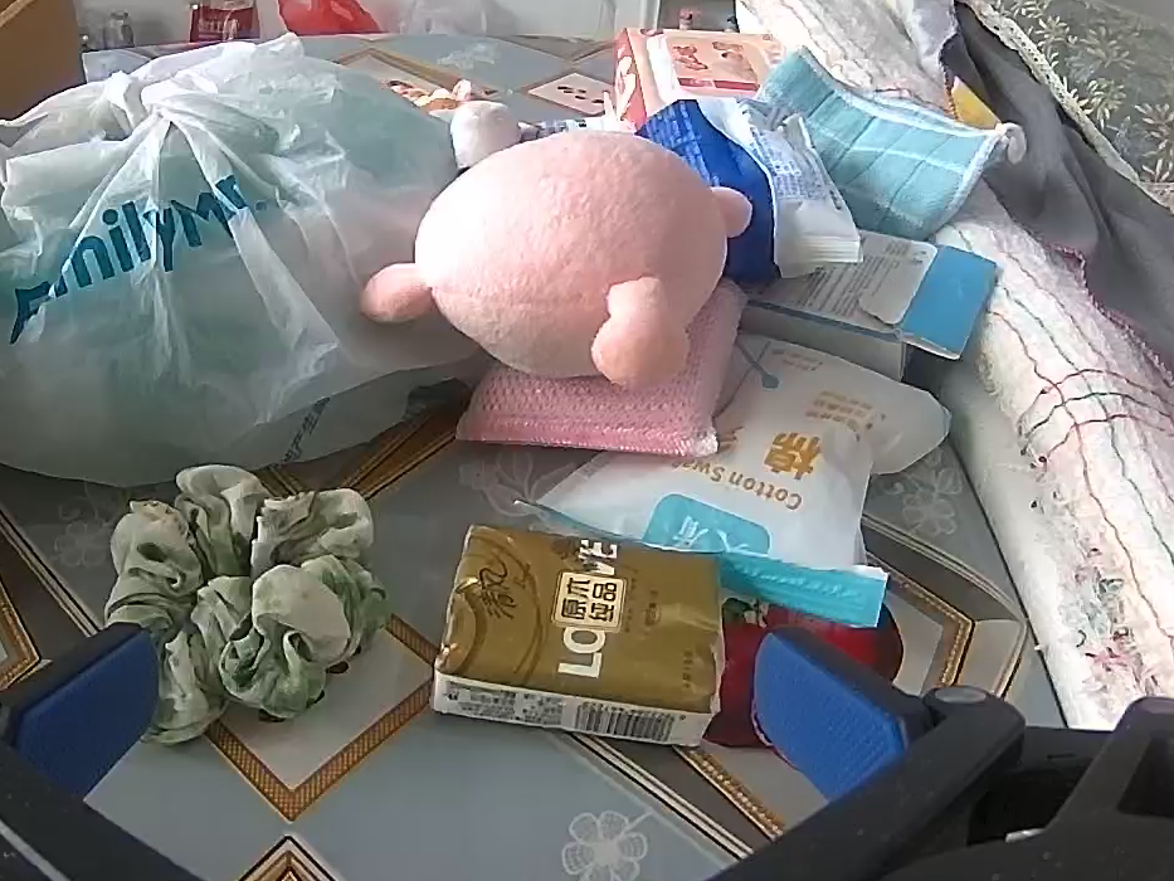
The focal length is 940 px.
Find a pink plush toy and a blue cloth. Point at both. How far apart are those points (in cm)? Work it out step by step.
Pink plush toy: at (566, 251), depth ≈ 25.0 cm
Blue cloth: at (880, 149), depth ≈ 39.1 cm
Gap across the image ≈ 18.4 cm
Depth gap = 39.1 − 25.0 = 14.1 cm
Total distance = √(gap across the image² + depth gap²) = √(18.4² + 14.1²) = 23.2 cm
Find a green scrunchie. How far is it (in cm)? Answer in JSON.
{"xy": [253, 595], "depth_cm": 22.7}
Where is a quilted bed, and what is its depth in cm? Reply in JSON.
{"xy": [1112, 433], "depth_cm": 25.7}
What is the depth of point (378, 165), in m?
0.307
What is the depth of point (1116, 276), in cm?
34.7
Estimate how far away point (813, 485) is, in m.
0.259
